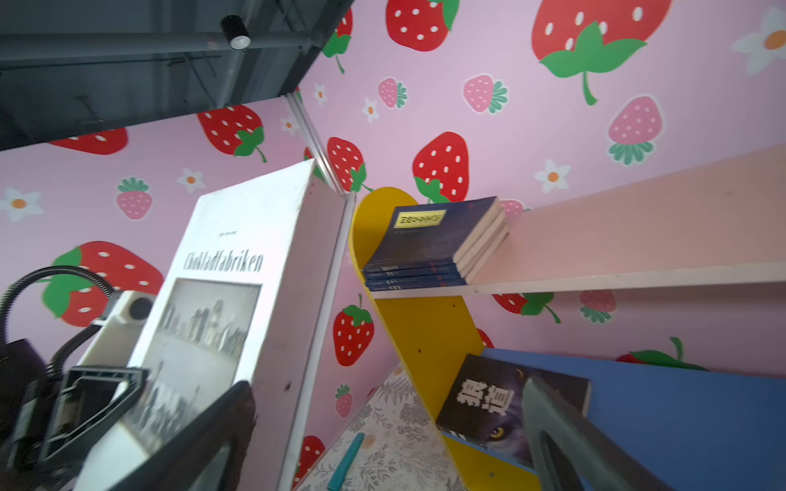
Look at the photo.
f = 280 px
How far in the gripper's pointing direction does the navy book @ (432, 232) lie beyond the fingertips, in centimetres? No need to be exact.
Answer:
29 centimetres.
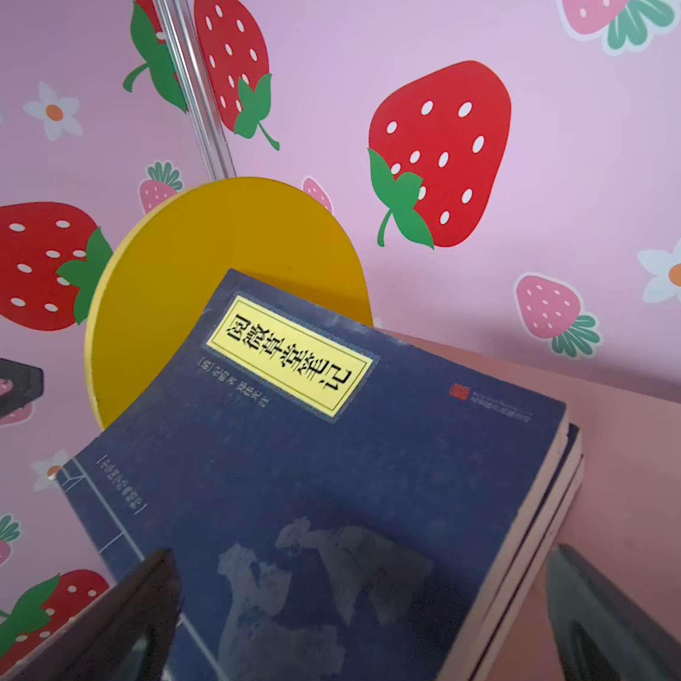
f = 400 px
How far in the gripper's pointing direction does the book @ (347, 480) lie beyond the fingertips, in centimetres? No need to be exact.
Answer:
4 centimetres.
